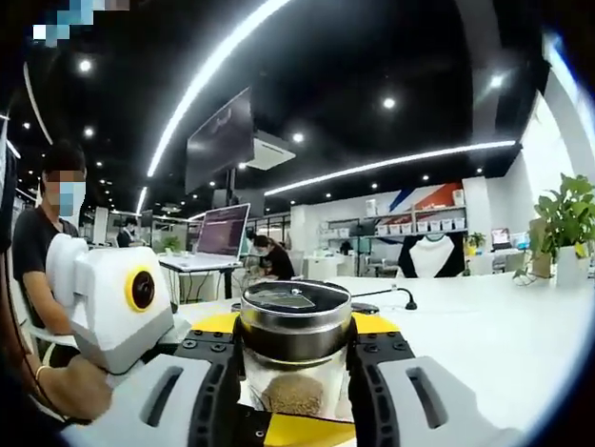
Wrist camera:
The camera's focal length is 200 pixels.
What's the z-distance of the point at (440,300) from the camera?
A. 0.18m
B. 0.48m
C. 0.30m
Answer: B.
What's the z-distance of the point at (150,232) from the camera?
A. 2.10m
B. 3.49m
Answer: B.
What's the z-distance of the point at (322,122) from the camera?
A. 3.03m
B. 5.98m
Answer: A.
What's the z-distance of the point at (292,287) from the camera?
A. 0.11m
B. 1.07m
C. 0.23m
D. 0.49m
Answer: A.
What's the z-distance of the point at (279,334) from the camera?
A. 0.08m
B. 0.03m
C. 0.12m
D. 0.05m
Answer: A.
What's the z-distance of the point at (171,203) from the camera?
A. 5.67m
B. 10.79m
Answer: A.
